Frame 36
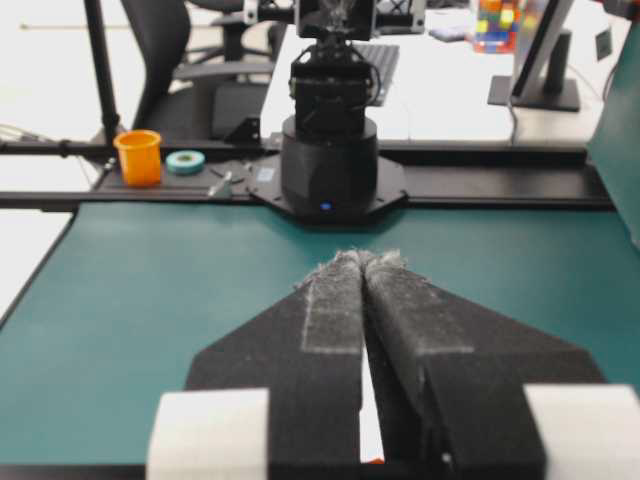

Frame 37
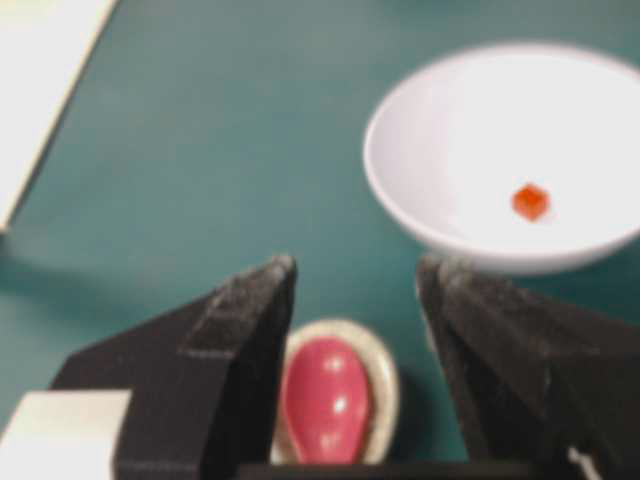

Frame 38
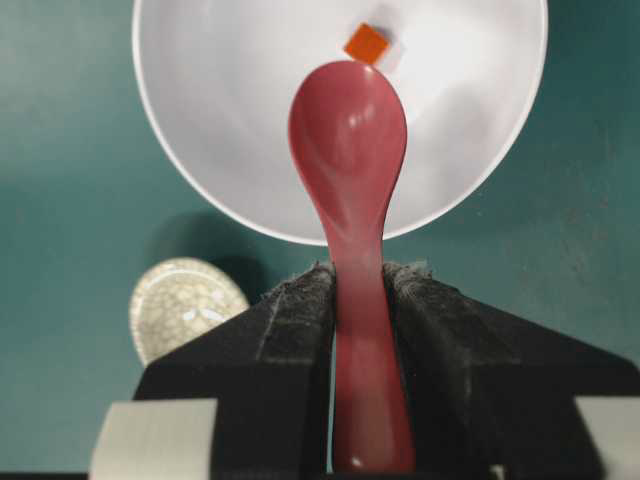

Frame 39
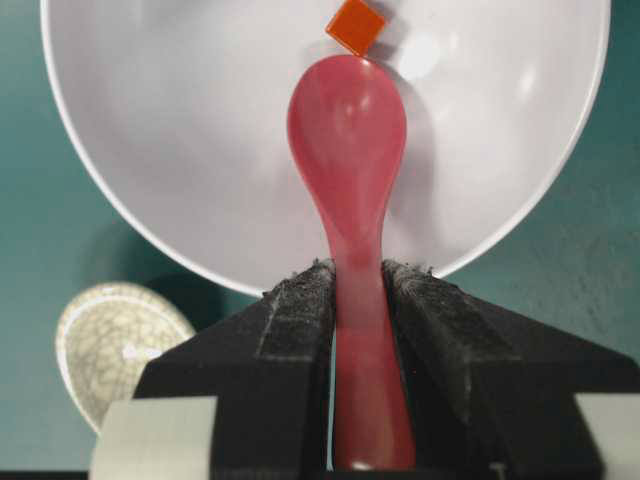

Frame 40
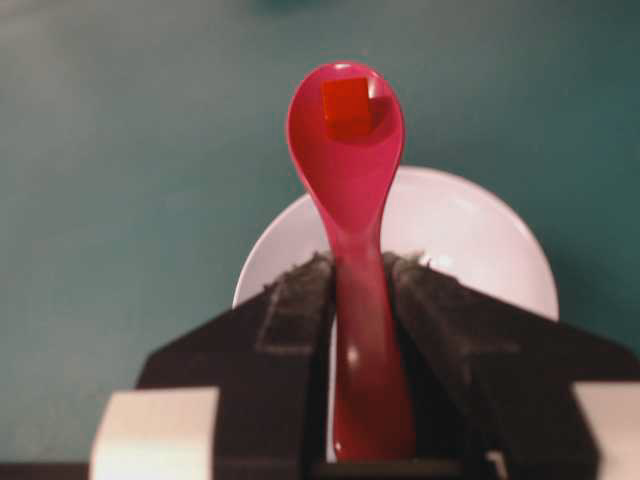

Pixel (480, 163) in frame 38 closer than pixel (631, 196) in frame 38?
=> Yes.
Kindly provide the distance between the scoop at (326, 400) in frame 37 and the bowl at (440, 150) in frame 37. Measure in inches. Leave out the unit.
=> 7.0
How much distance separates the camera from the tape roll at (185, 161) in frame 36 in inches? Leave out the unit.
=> 37.0
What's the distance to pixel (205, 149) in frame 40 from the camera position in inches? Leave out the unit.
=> 18.5
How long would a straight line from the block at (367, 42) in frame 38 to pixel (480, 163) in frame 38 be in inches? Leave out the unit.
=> 3.1
